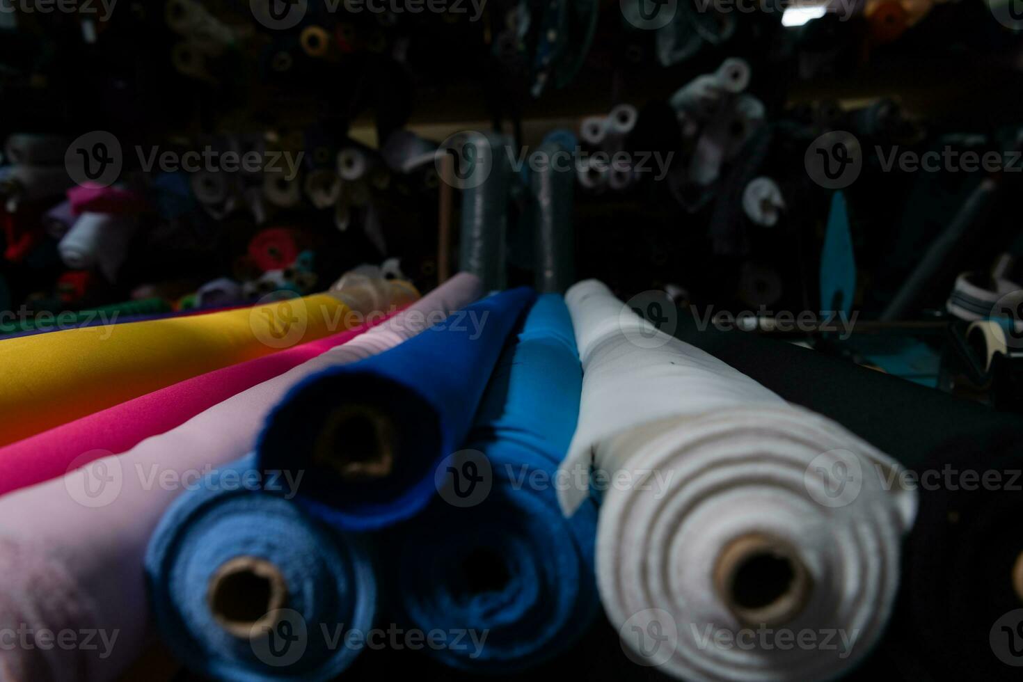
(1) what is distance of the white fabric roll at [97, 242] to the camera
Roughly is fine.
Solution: ~1.4 meters
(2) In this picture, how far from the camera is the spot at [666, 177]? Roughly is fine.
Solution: ~1.3 meters
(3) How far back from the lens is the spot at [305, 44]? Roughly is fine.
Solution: ~1.3 meters
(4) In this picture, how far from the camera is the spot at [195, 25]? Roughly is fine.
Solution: ~1.4 meters
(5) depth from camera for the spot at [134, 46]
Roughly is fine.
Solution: ~1.5 meters
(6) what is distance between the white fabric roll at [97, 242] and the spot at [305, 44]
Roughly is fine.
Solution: ~0.7 meters
